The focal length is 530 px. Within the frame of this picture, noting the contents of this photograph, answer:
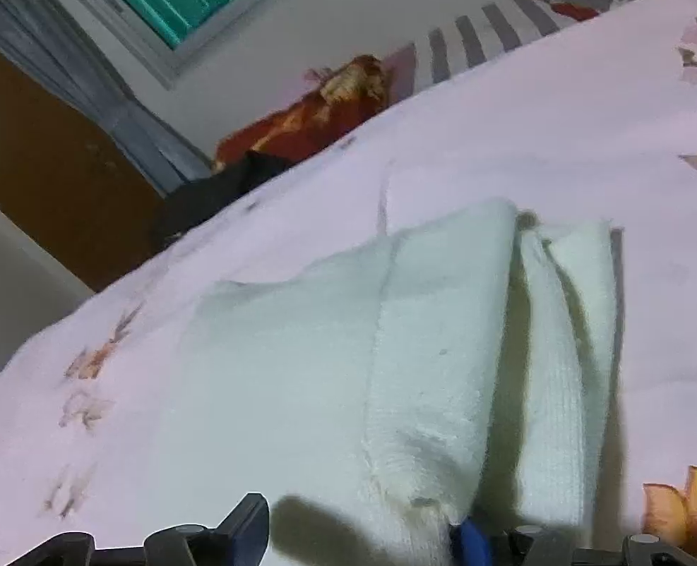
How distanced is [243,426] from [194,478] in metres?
0.026

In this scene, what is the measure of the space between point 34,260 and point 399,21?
82.18 inches

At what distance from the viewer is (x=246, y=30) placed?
1689 millimetres

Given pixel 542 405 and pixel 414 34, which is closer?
pixel 542 405

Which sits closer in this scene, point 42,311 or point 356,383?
point 356,383

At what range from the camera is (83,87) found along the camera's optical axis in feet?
5.537

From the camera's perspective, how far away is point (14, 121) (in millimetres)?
1883

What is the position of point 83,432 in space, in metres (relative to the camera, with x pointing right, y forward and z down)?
(-0.218, 0.378, 0.114)

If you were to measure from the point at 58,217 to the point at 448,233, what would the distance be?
8.232ft

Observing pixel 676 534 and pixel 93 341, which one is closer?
pixel 676 534

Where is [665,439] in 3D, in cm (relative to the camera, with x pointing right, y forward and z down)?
(9.3, 12.8, 4.2)

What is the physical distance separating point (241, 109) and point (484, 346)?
1.916 meters

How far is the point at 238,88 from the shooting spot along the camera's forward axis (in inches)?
71.88

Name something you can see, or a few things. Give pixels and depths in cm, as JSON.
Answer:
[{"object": "white garment", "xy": [287, 372], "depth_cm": 16.1}]

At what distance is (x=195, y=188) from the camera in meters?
1.208

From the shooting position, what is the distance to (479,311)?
14.8 cm

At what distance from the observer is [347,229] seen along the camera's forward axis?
0.327 meters

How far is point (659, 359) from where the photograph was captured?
0.146 meters
